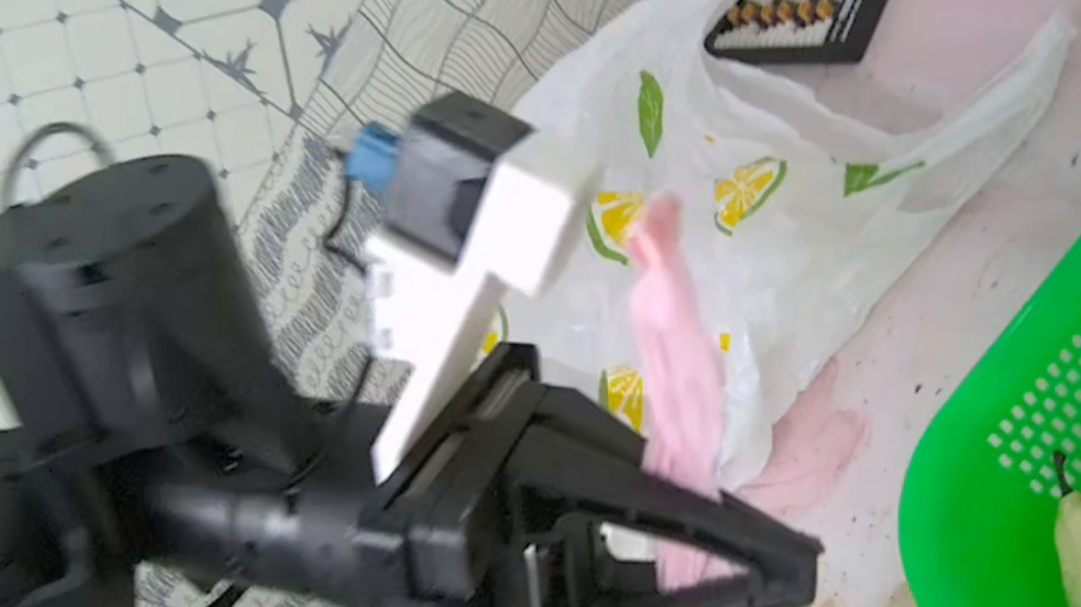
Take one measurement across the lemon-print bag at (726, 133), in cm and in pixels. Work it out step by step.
Physical span ≈ 26.5 cm
Endpoints: (598, 32), (901, 272)
Apparent span = √((901 − 598)² + (272 − 32)²) = 387 px
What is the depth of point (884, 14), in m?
0.647
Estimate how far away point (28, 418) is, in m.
0.251
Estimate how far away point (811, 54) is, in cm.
66.3
